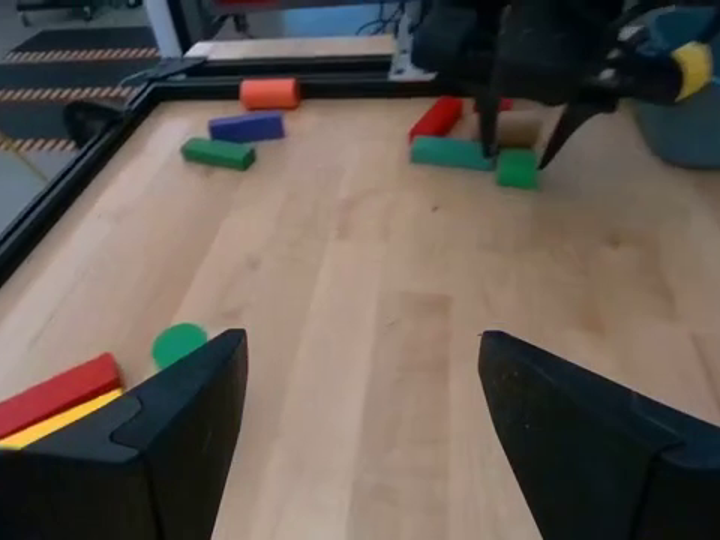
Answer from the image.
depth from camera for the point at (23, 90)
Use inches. around 102.7 in
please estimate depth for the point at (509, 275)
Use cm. around 34.7 cm
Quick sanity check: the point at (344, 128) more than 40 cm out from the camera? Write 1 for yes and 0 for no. 1
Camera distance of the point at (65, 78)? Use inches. around 105.5 in
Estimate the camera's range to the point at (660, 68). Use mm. around 327 mm
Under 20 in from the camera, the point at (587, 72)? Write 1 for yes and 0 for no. 1
